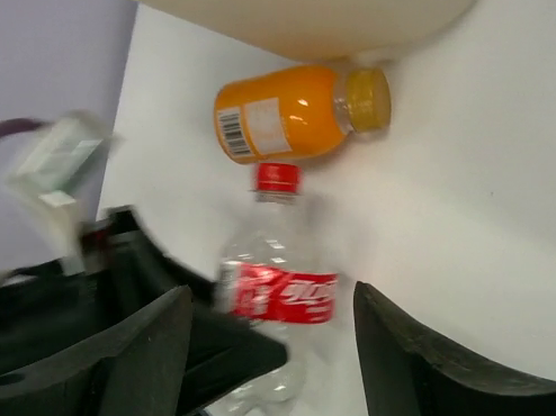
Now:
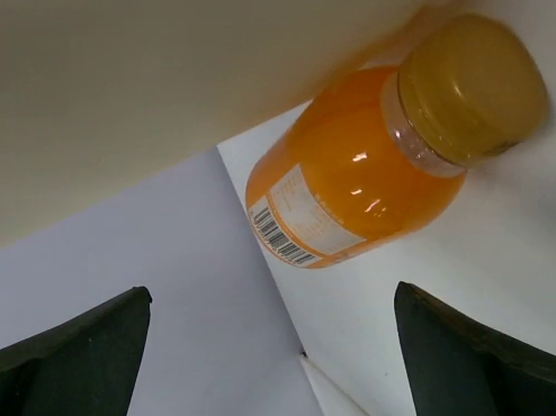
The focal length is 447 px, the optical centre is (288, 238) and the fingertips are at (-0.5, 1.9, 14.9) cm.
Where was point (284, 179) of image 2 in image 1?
[261, 102]
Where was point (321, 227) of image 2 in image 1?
[272, 136]
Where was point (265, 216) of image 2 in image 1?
[232, 118]
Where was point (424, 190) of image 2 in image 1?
[330, 138]
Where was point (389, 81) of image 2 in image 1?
[341, 80]
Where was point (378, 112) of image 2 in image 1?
[330, 90]
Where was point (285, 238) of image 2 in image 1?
[239, 136]
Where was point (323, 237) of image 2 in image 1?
[268, 142]
